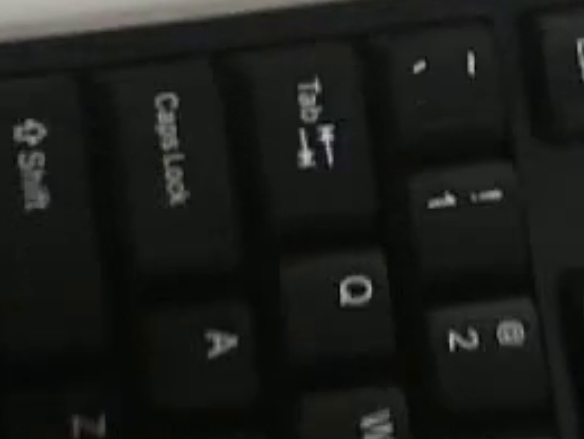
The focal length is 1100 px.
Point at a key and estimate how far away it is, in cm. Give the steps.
Pixel: (41, 265)
Endpoints: (19, 81), (51, 354)
Apparent span = sqrt((51 - 19)^2 + (354 - 81)^2) = 275 px
Actual span: about 3.7 cm
Depth = focal length * actual span / apparent span = 1100 * 3.7 / 275 = 14.8 cm
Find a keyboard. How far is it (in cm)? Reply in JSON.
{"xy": [383, 269], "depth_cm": 14.7}
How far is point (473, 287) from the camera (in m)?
0.147
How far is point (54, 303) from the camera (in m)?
0.146
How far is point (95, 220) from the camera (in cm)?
14.8
